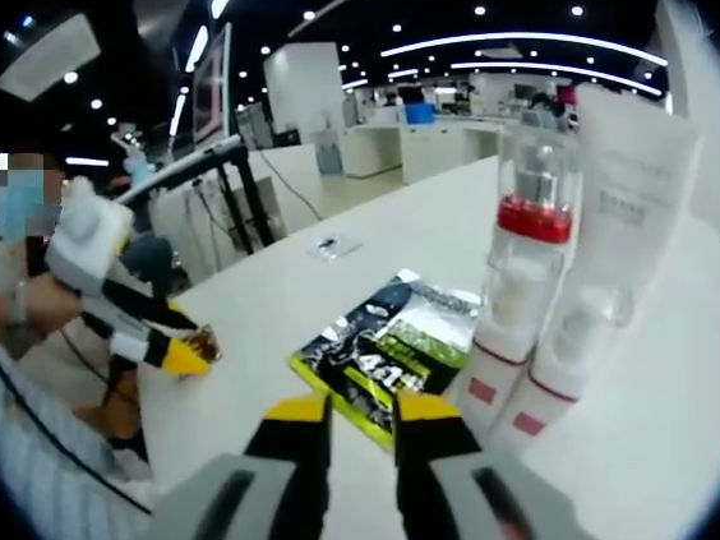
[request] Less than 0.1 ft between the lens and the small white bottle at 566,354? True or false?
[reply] False.
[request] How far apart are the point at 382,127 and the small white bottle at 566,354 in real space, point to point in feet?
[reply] 10.2 ft.
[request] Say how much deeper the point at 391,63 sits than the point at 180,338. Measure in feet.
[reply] 12.8 ft.
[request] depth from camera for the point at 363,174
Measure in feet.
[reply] 11.2 ft.
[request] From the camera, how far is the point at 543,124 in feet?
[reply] 7.1 ft.
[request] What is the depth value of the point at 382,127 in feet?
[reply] 8.8 ft.
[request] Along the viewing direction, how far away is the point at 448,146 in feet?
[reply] 7.4 ft.
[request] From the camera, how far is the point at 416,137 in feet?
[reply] 8.1 ft.
